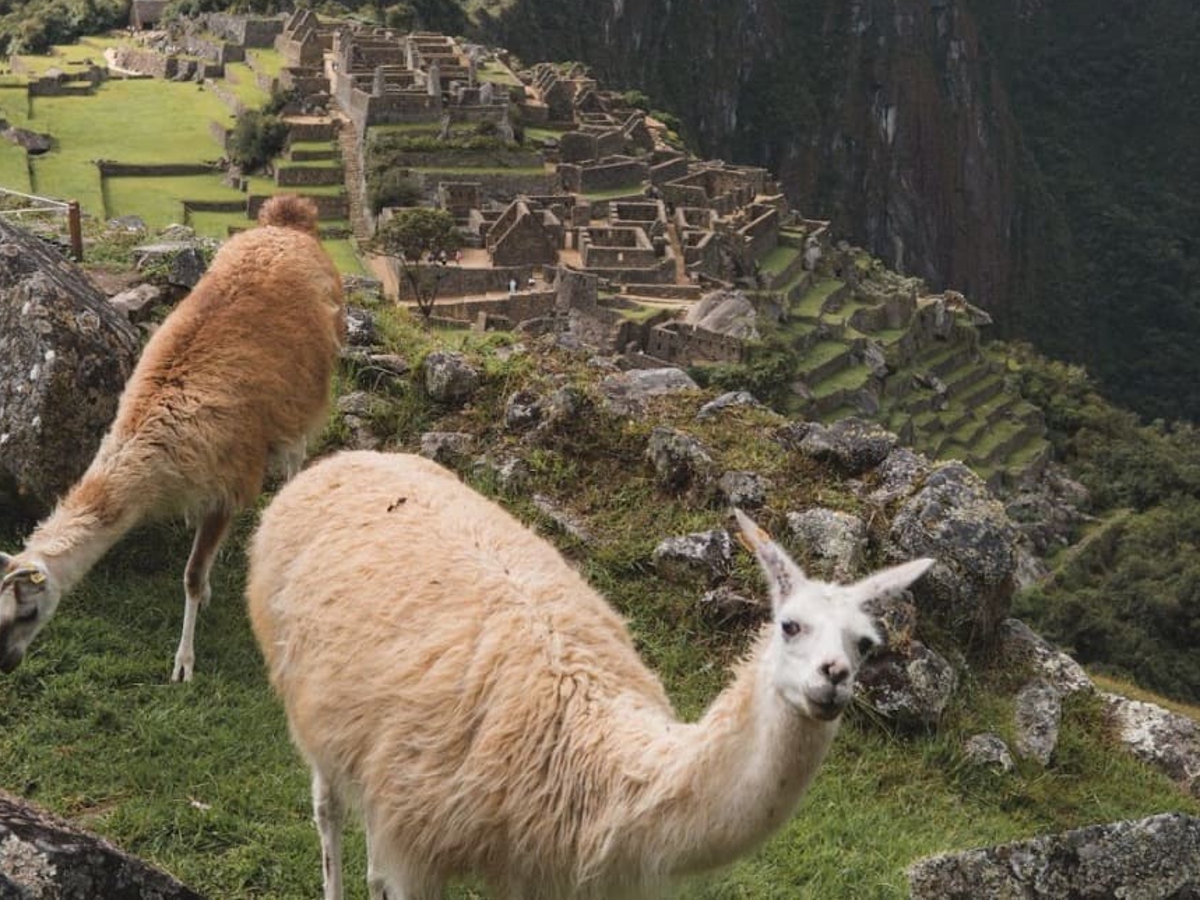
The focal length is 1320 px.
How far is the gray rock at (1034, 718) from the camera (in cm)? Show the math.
Opposite edges: (1042, 680), (1032, 761)
Real size ~ 28.4 cm
Size in pixels = sqrt((1042 - 1032)**2 + (761 - 680)**2) = 82 px
Distance from the camera = focal length * real size / size in pixels = 1320 * 28.4 / 82 = 457.2 cm
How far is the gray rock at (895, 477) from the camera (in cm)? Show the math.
Opposite edges: (915, 451), (876, 505)
Real size ~ 27.4 cm
Size in pixels = sqrt((915 - 876)**2 + (505 - 451)**2) = 67 px
Distance from the camera = focal length * real size / size in pixels = 1320 * 27.4 / 67 = 539.8 cm
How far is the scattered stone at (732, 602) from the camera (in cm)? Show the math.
Opposite edges: (700, 597), (764, 615)
Real size ~ 23.7 cm
Size in pixels = sqrt((764 - 700)**2 + (615 - 597)**2) = 66 px
Distance from the camera = focal length * real size / size in pixels = 1320 * 23.7 / 66 = 474.0 cm
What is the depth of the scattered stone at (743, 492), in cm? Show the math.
Opposite edges: (718, 486), (769, 486)
Real size ~ 20.6 cm
Size in pixels = 769 - 718 = 51 px
Distance from the camera = focal length * real size / size in pixels = 1320 * 20.6 / 51 = 533.2 cm
